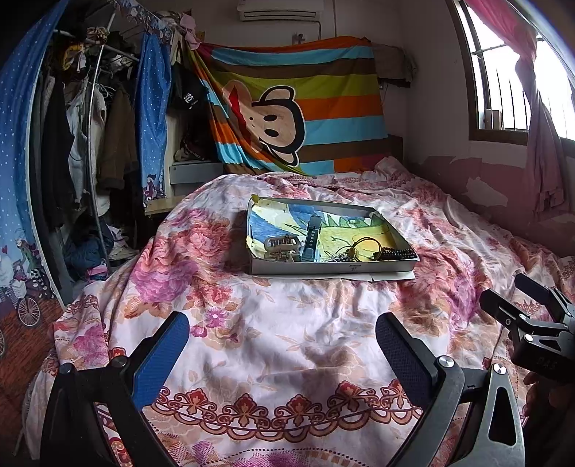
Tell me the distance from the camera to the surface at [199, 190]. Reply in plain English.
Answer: The distance between the lens and the surface at [199, 190] is 79.8 centimeters.
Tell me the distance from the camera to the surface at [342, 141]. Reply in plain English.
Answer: The distance between the lens and the surface at [342, 141] is 170.3 centimeters.
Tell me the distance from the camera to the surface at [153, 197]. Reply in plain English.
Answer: The distance between the lens and the surface at [153, 197] is 115.2 centimeters.
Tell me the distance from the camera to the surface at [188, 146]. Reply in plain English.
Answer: The distance between the lens and the surface at [188, 146] is 140.4 centimeters.
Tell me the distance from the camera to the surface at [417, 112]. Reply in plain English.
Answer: The distance between the lens and the surface at [417, 112] is 157.0 centimeters.
